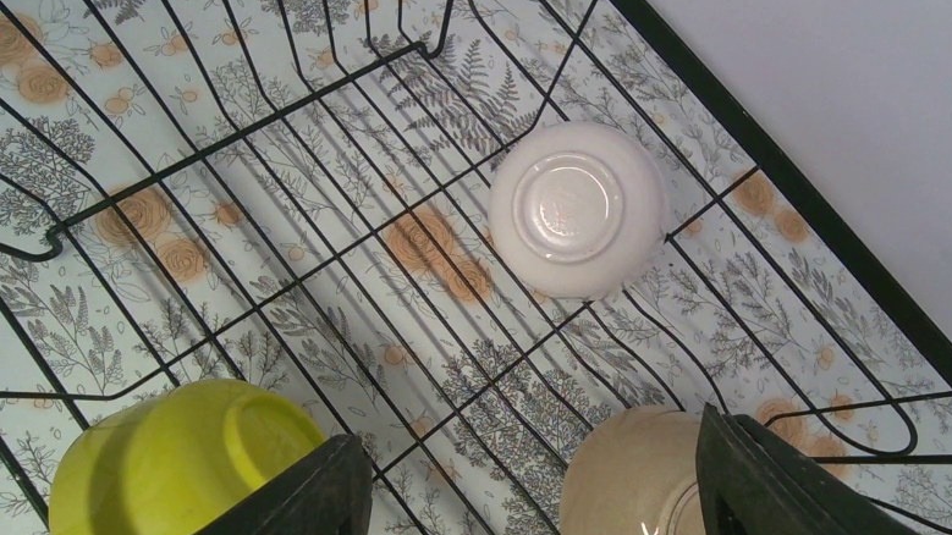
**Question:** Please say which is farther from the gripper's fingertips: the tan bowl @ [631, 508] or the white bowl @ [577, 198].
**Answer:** white bowl

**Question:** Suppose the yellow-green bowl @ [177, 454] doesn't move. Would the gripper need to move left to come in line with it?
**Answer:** yes

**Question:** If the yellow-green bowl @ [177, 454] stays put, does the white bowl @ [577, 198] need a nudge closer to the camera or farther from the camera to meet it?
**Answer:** closer

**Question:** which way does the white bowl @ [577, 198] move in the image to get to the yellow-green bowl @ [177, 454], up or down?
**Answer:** down

